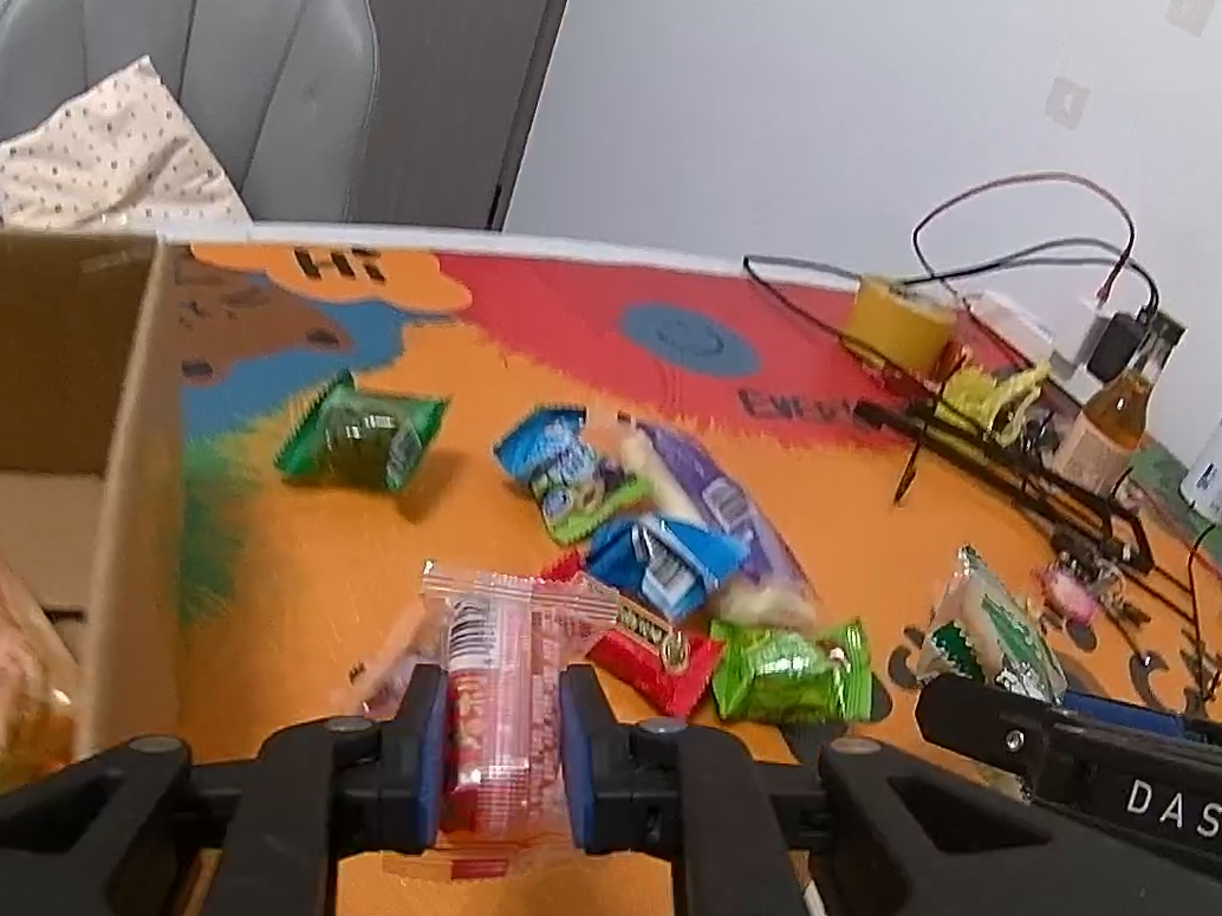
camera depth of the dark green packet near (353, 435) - 33.3 cm.
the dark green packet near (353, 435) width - 3.8 cm.
